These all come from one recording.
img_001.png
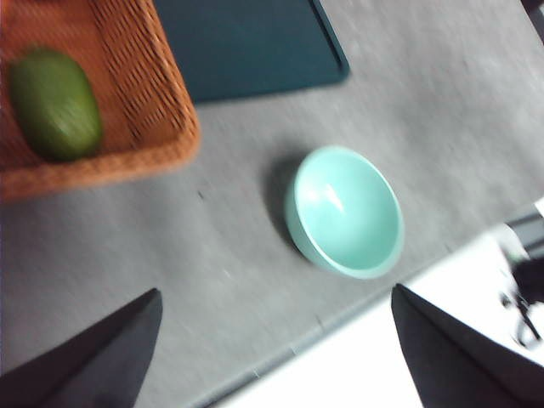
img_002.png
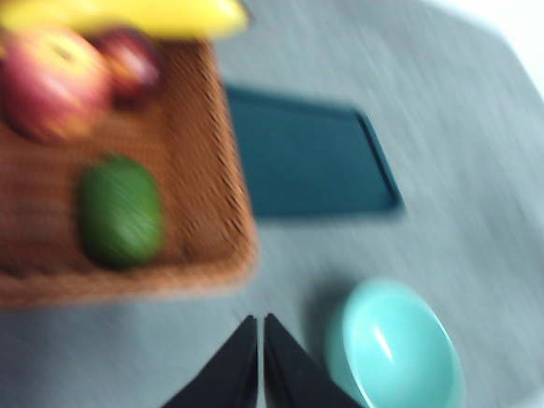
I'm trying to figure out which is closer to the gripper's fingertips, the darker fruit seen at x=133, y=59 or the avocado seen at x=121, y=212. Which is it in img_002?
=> the avocado
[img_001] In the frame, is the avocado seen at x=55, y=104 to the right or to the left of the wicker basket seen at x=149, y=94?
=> left
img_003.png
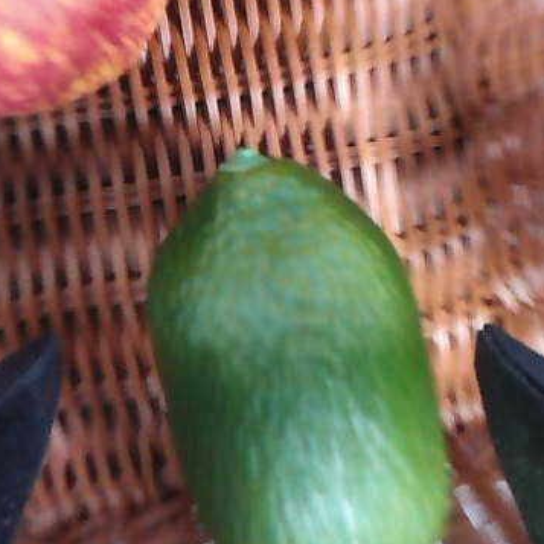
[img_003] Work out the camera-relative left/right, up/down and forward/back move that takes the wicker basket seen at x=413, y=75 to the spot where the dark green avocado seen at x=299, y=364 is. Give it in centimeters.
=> left: 3.0 centimeters, down: 5.6 centimeters and back: 5.4 centimeters
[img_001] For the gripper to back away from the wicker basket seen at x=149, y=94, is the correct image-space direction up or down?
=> down
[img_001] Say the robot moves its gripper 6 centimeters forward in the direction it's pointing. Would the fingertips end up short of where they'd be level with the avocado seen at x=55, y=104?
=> yes
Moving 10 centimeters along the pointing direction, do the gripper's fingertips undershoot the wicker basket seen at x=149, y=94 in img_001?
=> yes
